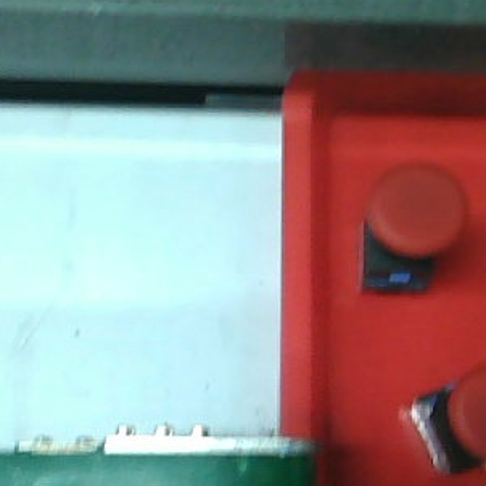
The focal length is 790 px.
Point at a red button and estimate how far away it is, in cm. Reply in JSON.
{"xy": [417, 201], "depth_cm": 30.0}
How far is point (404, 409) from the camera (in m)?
0.356
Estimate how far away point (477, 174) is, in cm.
38.0
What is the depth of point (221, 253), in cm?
37.6
